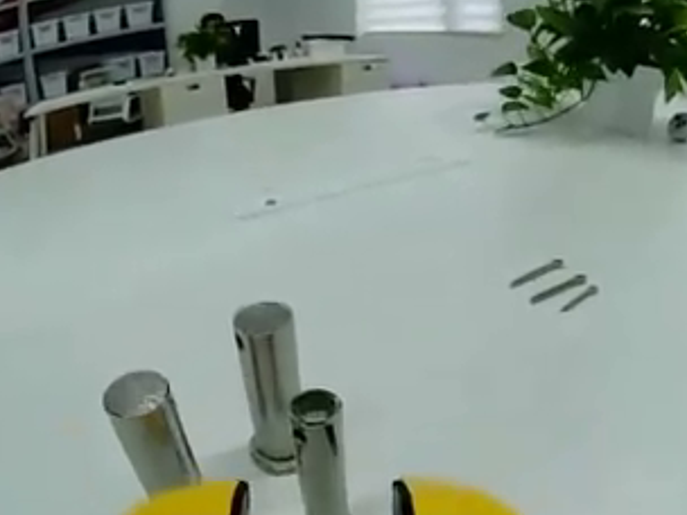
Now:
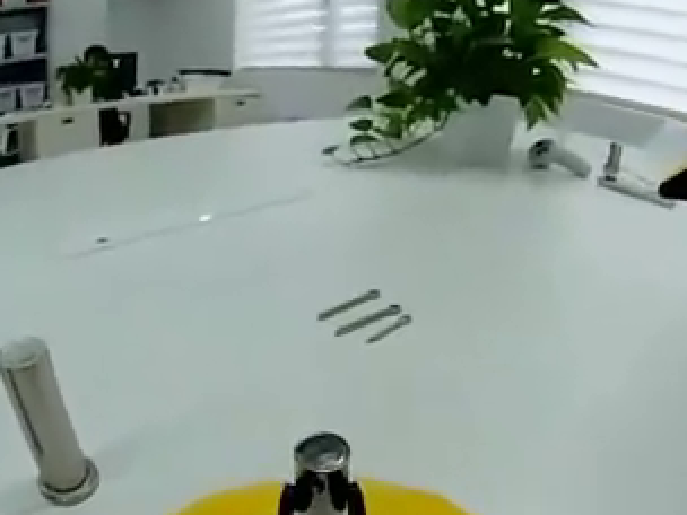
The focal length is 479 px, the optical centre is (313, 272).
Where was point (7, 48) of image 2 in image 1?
[123, 19]
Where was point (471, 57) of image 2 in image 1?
[612, 26]
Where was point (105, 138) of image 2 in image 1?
[231, 104]
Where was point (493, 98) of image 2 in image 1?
[637, 69]
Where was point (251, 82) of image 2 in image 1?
[377, 47]
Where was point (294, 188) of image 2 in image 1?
[452, 154]
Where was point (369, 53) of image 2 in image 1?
[510, 19]
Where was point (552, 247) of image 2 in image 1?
out of view
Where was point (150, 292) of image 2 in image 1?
[333, 255]
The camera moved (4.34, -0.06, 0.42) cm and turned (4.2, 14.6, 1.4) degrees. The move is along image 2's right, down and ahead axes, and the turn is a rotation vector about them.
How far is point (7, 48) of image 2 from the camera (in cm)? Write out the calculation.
Same point in image 1: (123, 19)
Lens distortion: too large to triangulate
Estimated depth ~ 376.1 cm
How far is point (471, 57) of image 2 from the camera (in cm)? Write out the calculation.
Same point in image 1: (612, 26)
Lens distortion: too large to triangulate
Estimated depth ~ 69.4 cm
